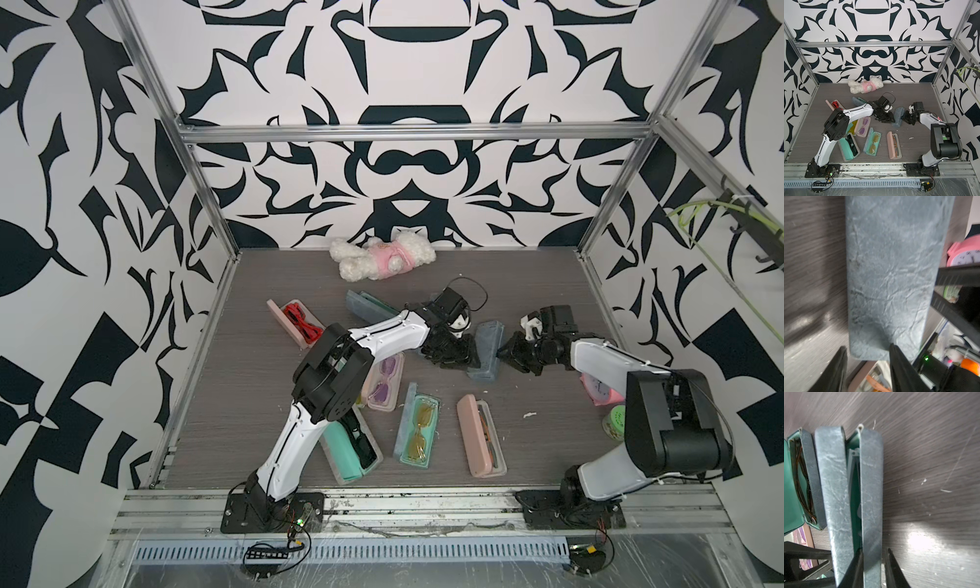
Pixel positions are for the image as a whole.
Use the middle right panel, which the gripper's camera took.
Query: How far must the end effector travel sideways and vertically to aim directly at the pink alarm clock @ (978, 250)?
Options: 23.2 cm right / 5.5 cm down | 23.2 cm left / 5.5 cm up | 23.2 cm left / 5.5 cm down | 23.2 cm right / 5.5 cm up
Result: 23.2 cm right / 5.5 cm up
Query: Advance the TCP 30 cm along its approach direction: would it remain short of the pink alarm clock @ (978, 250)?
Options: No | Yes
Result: No
